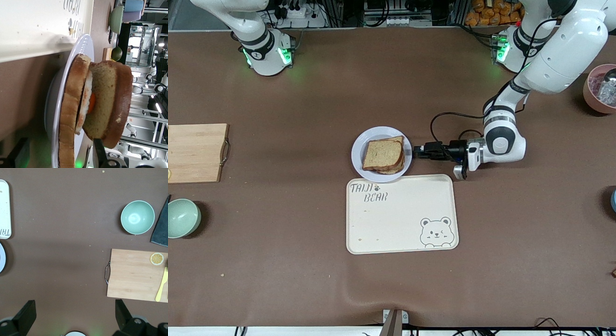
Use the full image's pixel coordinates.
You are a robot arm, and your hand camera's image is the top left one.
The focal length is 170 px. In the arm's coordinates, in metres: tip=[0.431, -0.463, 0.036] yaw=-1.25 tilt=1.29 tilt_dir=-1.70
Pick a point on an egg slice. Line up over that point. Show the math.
Egg slice: at (85, 103)
Going straight down, the gripper lands at: (19, 142)
Gap right in the picture: about 0.060 m
Gap up in the picture: about 0.017 m
Picture right, in the arm's axes = (cos(yaw), sin(yaw)) = (cos(-1.25), sin(-1.25)) = (0.315, -0.949)
Picture up, in the arm's axes = (-sin(yaw), cos(yaw)) = (0.949, 0.315)
Move = gap right * picture right + gap up * picture up = 0.060 * (0.315, -0.949) + 0.017 * (0.949, 0.315) = (0.035, -0.052) m
Target = tip + move = (0.431, -0.463) + (0.035, -0.052) = (0.466, -0.515) m
Length of the move = sqrt(0.035^2 + (-0.052)^2) = 0.063 m
Lined up before the move (within 0.02 m)? 0.063 >= 0.02, so no
